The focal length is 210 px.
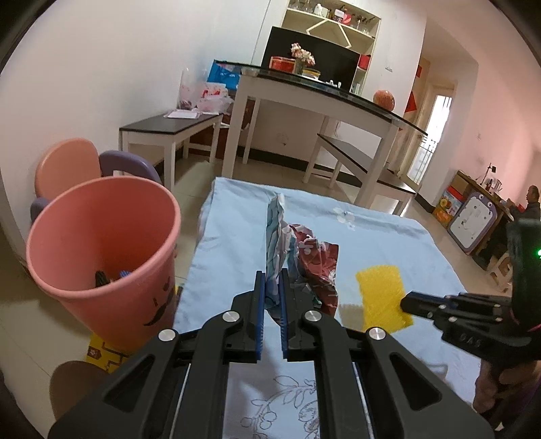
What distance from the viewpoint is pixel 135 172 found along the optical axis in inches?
22.54

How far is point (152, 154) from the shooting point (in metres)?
1.143

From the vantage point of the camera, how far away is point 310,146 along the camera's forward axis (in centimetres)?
187.1

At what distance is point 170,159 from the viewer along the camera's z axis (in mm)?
809

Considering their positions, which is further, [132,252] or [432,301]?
[132,252]

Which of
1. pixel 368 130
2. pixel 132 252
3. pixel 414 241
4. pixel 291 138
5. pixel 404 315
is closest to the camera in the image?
pixel 404 315

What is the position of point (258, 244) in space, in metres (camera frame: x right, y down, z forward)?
(-0.016, 0.029, 0.271)

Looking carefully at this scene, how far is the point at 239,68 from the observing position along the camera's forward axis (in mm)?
497

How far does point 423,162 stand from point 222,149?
2961 mm

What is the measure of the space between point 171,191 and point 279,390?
96.4 cm

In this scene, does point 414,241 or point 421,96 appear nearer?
point 414,241

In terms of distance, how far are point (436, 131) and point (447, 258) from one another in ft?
6.964

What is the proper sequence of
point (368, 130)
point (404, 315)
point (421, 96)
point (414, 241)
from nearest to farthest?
point (404, 315), point (414, 241), point (368, 130), point (421, 96)

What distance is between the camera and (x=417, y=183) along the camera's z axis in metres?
2.657

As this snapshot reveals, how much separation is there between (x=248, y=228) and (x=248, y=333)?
0.722 feet

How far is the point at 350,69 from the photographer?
1.205 meters

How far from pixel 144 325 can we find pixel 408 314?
0.305 m

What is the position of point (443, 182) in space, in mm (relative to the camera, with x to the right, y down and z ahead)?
(2231, -525, 1967)

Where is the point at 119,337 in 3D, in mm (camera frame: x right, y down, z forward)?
(-198, 149, 186)

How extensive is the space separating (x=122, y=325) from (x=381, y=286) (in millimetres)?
291

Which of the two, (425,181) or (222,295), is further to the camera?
(425,181)

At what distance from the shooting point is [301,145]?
186.0 centimetres

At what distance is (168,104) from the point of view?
109.1 cm
